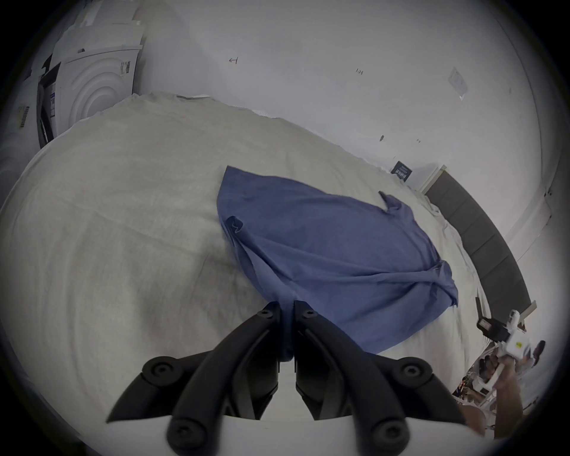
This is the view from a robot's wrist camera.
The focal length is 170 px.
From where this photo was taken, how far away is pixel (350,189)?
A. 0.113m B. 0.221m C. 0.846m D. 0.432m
D
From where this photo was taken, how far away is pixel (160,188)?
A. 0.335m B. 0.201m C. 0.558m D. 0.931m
B
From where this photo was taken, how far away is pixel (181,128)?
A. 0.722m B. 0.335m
B
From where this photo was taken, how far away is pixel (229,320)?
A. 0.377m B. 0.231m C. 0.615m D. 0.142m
D
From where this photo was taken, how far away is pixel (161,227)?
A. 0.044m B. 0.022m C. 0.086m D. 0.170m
D
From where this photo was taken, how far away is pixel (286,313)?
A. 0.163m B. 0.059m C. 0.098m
C
